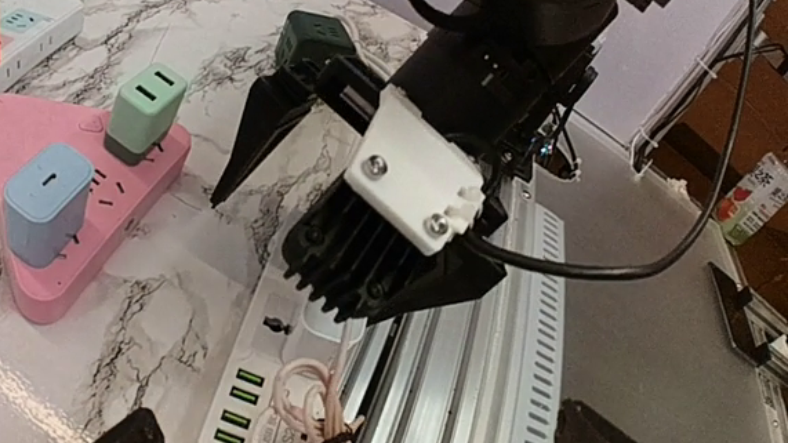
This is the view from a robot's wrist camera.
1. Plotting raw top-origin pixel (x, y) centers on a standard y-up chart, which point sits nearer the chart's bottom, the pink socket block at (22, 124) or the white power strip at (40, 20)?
The white power strip
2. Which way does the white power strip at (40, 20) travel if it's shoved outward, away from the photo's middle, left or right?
Left
